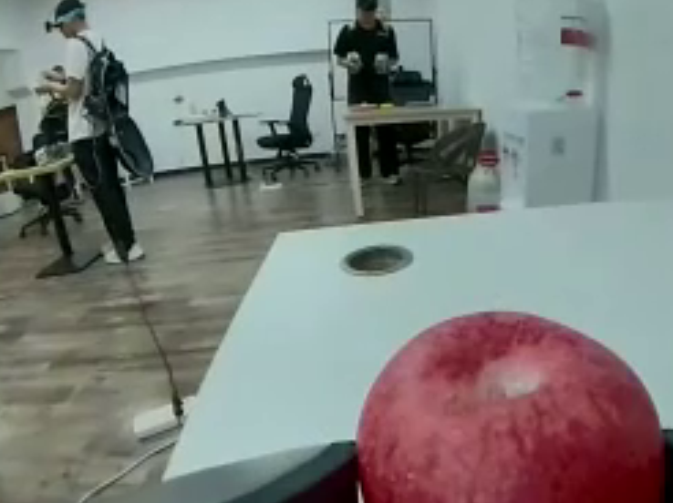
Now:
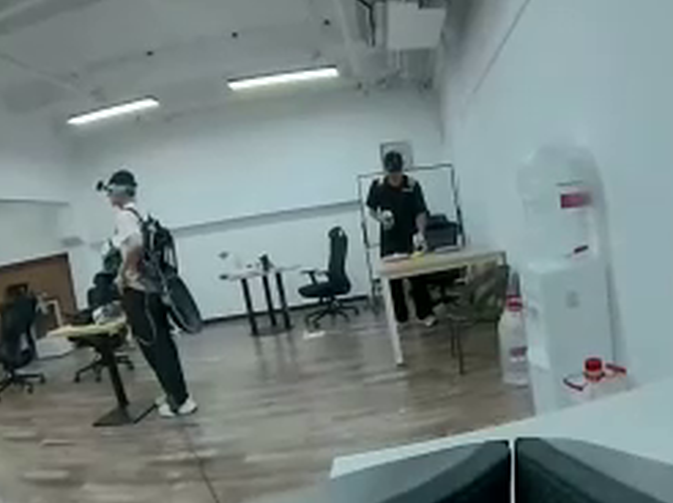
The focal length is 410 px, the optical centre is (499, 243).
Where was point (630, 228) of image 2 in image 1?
[628, 79]
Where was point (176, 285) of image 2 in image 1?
[126, 126]
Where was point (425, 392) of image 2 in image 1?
hidden
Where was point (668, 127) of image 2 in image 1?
out of view
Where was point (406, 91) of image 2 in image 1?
out of view
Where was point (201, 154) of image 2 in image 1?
out of view
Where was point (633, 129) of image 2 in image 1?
out of view
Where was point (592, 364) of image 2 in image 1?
hidden
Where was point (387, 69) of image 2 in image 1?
out of view
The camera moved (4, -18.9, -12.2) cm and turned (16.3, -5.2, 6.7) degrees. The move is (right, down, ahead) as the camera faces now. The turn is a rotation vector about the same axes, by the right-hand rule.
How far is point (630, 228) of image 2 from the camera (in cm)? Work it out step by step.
In image 1: (628, 79)
Lens distortion: too large to triangulate
Depth by eye ≈ 147.4 cm
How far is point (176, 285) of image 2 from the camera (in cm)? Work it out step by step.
In image 1: (126, 126)
Lens distortion: too large to triangulate
Depth by eye ≈ 260.5 cm
